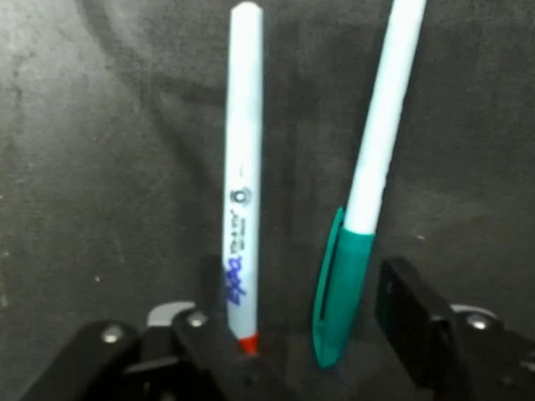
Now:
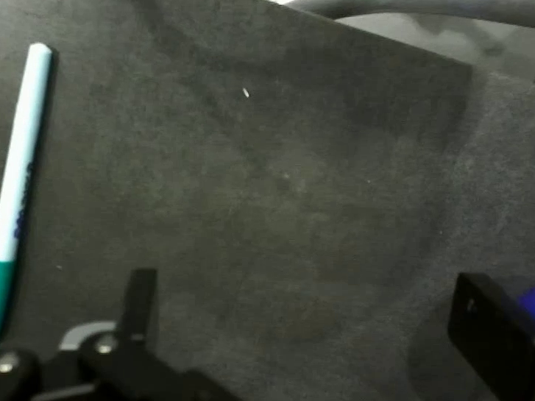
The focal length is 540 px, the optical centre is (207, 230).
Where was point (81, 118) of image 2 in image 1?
[465, 33]
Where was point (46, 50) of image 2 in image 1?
out of view
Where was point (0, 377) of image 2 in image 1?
on the gripper
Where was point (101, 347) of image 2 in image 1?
on the gripper
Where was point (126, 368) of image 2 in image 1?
on the gripper
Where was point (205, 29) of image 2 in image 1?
out of view
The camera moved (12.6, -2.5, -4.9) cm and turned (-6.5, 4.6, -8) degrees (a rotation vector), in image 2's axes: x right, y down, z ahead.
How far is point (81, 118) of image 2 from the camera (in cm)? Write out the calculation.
Same point in image 1: (465, 33)
Lens distortion: small
With the camera's turn undone = (465, 33) rotated by (6.5, -4.6, 8) degrees = (453, 5)
Parallax in x = 453 - 81 = 372 px
Pixels from centre = 453 - 207 = 246 px
Depth = (focal length · move right - pixels from centre · move ahead) / parallax = (540 · 12.6 - 246 · (-4.9)) / 372 = (6804 - (-1205.4)) / 372 = 8009.4 / 372 = 21.5 cm
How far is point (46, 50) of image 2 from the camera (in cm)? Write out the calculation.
Same point in image 1: out of view, so can't triangulate
Depth by eye ≈ 20.1 cm
